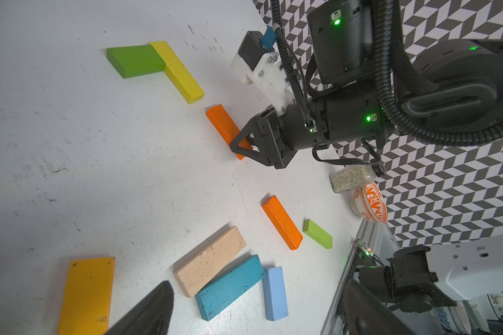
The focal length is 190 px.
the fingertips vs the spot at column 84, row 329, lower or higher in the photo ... Higher.
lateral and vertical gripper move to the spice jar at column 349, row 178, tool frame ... Right 23.9 cm; down 11.6 cm.
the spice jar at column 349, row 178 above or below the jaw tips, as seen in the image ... Above.
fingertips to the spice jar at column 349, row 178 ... 42.8 cm.
